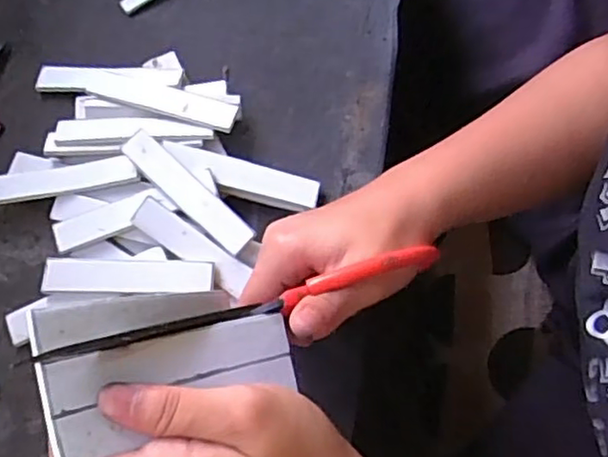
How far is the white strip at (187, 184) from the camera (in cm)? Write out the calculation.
Endpoints: (129, 139), (245, 245)
Physical size ~ 10.1 cm
Apparent size = sqrt((245 - 129)**2 + (245 - 139)**2) = 157 px
Focal length ~ 630 px
Depth = focal length * physical size / apparent size = 630 * 10.1 / 157 = 40.5 cm
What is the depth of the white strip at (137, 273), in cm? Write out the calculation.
Endpoints: (43, 275), (214, 275)
Physical size ~ 10.7 cm
Apparent size = 214 - 43 = 171 px
Depth = focal length * physical size / apparent size = 630 * 10.7 / 171 = 39.4 cm
